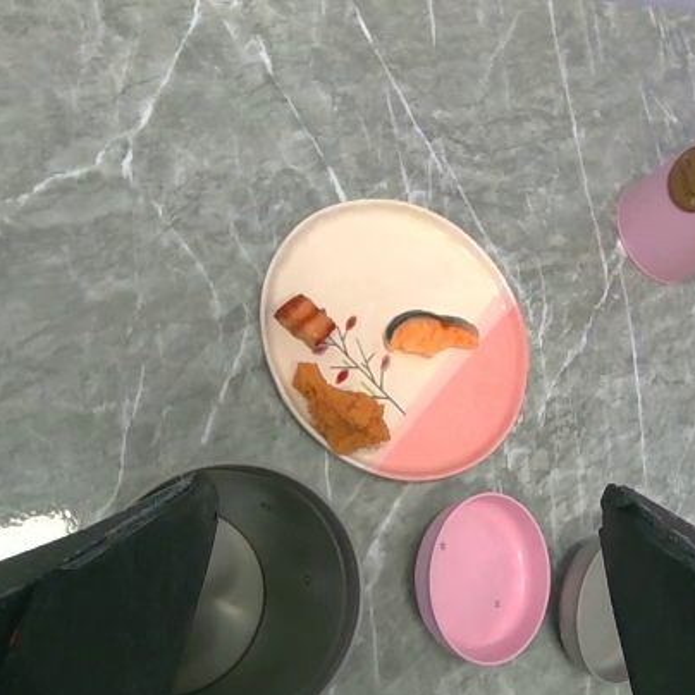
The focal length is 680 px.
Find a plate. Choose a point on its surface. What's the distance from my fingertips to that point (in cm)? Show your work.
Where the fingertips would meet: at (406, 497), depth ≈ 14.9 cm
Plate: at (372, 262), depth ≈ 48.7 cm
Forward = object depth − fingertip depth = 48.7 − 14.9 = 33.8 cm
Right of the fingertips ≈ -3.8 cm
Down from the fingertips ≈ -13.0 cm
Total distance = √(forward² + right² + down²) = √(33.8² + (-3.8)² + (-13.0)²) = 36.4 cm
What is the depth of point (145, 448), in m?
0.391
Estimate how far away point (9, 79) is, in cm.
40.1
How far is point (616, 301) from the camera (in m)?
0.615
